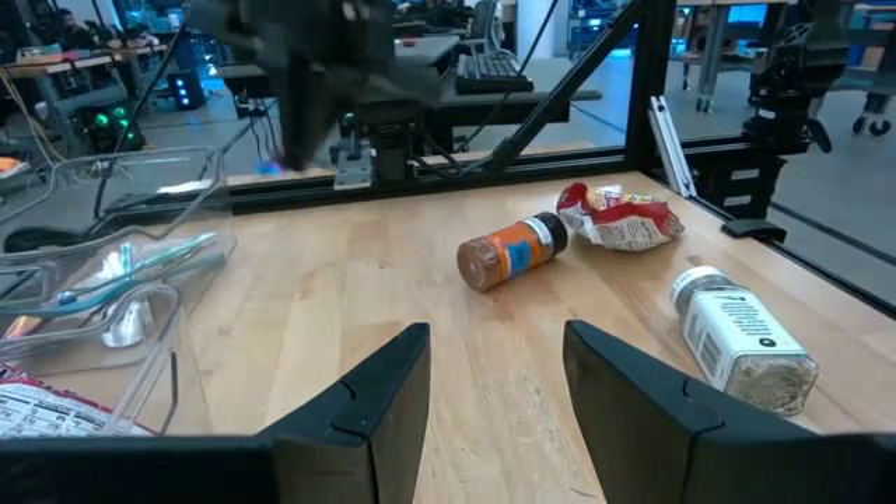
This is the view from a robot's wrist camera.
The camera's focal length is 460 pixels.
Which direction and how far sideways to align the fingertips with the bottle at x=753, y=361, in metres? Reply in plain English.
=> For the fingers to line up with the bottle at x=753, y=361, the hand should shift 0.162 metres to the right.
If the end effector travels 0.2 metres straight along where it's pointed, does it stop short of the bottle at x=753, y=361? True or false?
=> false
